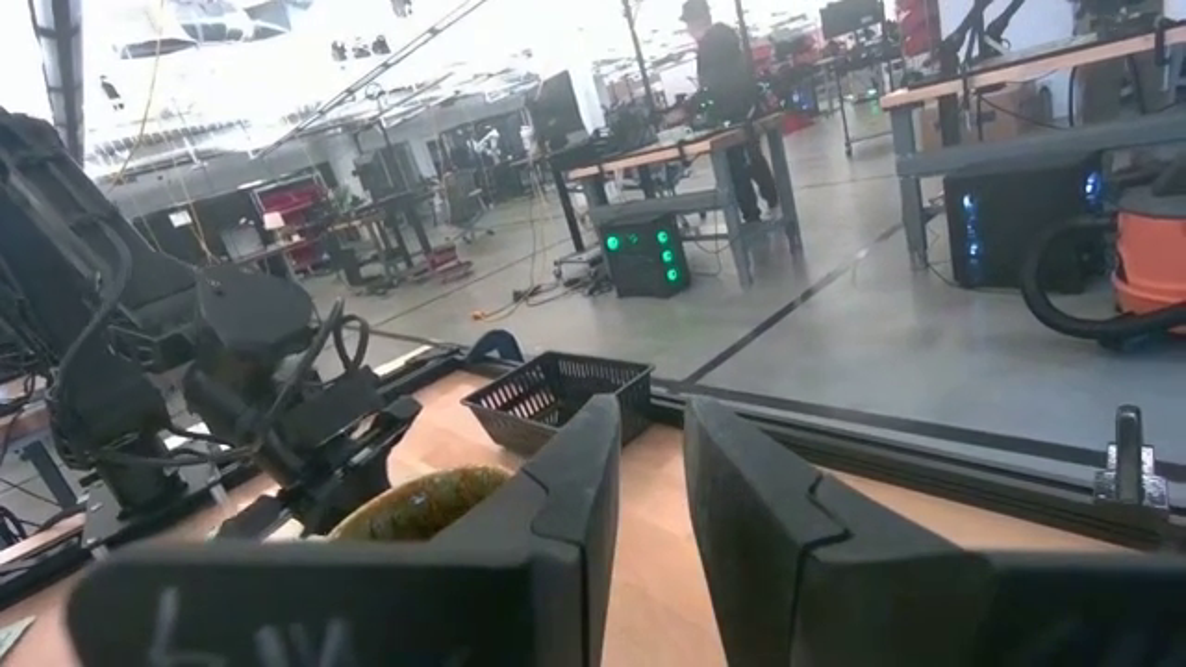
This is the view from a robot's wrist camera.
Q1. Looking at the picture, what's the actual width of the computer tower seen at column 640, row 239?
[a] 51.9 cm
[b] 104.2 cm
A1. [a]

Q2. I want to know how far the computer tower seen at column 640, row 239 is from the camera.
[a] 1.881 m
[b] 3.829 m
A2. [b]

